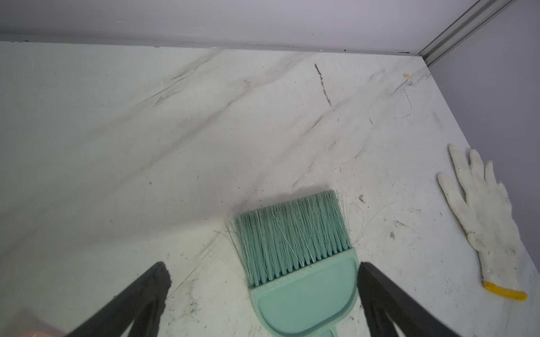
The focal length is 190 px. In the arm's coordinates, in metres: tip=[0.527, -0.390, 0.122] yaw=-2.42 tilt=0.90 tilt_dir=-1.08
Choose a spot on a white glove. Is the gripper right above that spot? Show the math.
White glove: at (484, 215)
Going straight down, the gripper lands at: (234, 265)
Error right in the picture ≈ 0.371 m
Error up in the picture ≈ 0.056 m
Picture right, in the arm's axes = (cos(yaw), sin(yaw)) = (cos(-2.42), sin(-2.42)) = (-0.751, -0.661)
Picture up, in the arm's axes = (-sin(yaw), cos(yaw)) = (0.661, -0.751)
Move = error right × picture right + error up × picture up = 0.371 × (-0.751, -0.661) + 0.056 × (0.661, -0.751) = (-0.242, -0.287) m
Goal = tip + move = (0.527, -0.390) + (-0.242, -0.287) = (0.285, -0.677) m
Length of the move = √((-0.242)² + (-0.287)²) = 0.375 m
Lined up (within 0.02 m)? 0.375 ≥ 0.02, so no
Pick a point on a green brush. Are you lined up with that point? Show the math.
Green brush: at (293, 234)
Going straight down, the gripper lands at: (234, 265)
Error right in the picture ≈ 0.057 m
Error up in the picture ≈ 0.026 m
Picture right, in the arm's axes = (cos(yaw), sin(yaw)) = (cos(-2.42), sin(-2.42)) = (-0.751, -0.661)
Picture up, in the arm's axes = (-sin(yaw), cos(yaw)) = (0.661, -0.751)
Move = error right × picture right + error up × picture up = 0.057 × (-0.751, -0.661) + 0.026 × (0.661, -0.751) = (-0.026, -0.057) m
Goal = tip + move = (0.527, -0.390) + (-0.026, -0.057) = (0.501, -0.447) m
Length of the move = √((-0.026)² + (-0.057)²) = 0.063 m
Lined up (within 0.02 m)? 0.063 ≥ 0.02, so no
